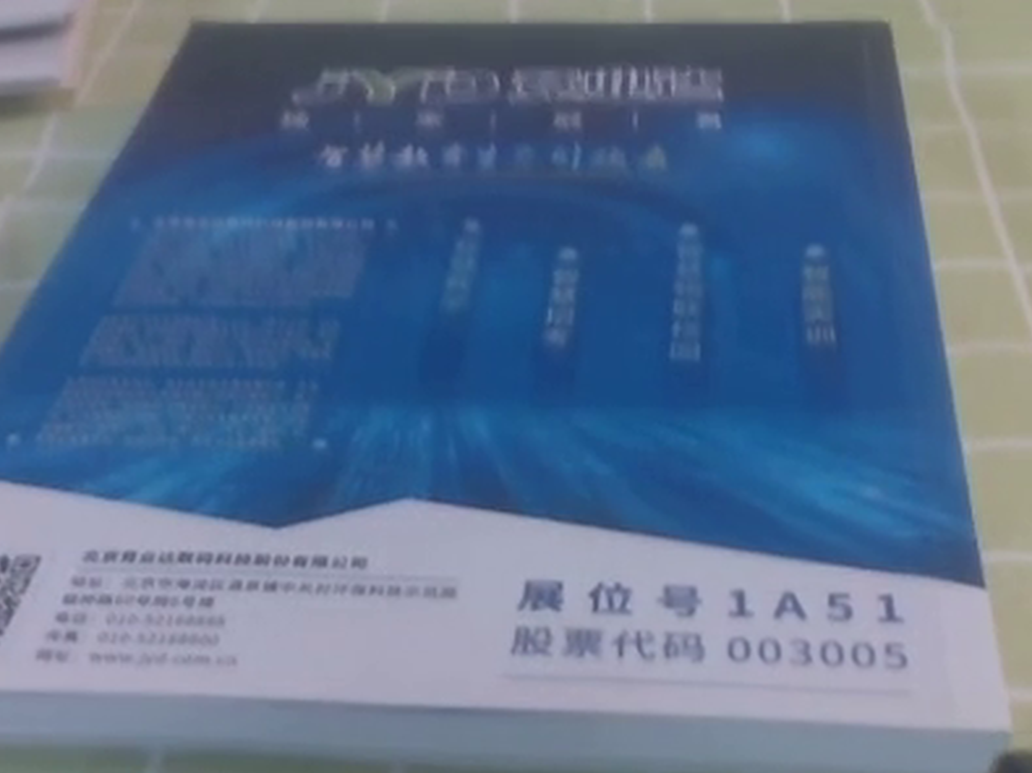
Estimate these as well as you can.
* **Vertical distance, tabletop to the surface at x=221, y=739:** 1.9 cm
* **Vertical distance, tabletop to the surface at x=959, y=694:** 2.9 cm
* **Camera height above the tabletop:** 22.2 cm
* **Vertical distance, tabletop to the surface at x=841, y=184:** 3.0 cm
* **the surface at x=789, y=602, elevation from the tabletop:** 2.9 cm
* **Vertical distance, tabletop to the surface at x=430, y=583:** 2.9 cm
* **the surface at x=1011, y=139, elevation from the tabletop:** 0.0 cm
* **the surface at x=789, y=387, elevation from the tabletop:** 3.0 cm
